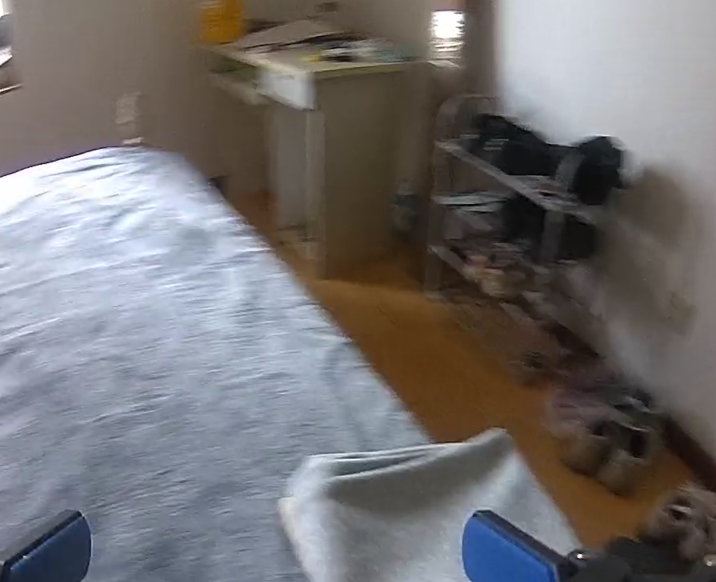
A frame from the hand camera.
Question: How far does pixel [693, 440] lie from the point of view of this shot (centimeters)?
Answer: 129.4 centimeters

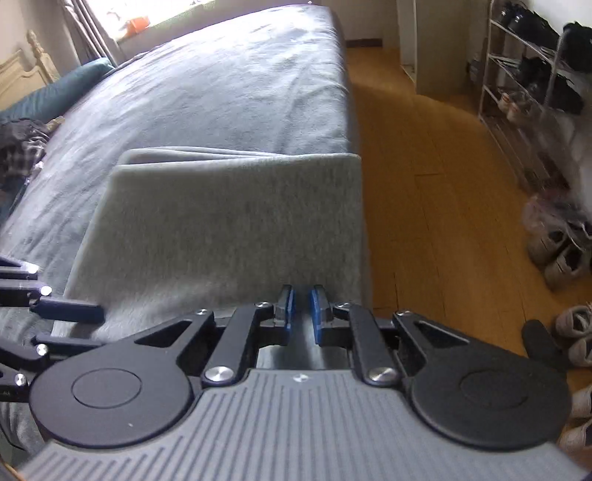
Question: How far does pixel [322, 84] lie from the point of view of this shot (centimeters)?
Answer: 43.5 centimeters

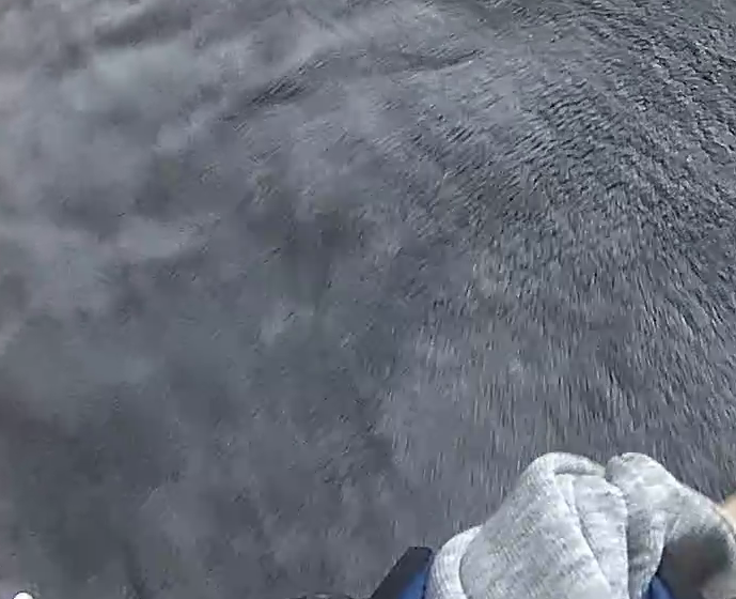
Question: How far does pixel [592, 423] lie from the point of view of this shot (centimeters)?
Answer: 20.3 centimeters

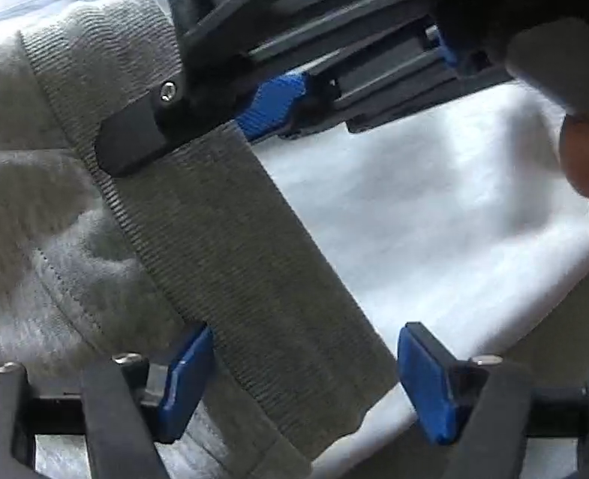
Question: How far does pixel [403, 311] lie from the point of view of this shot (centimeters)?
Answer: 30.0 centimeters

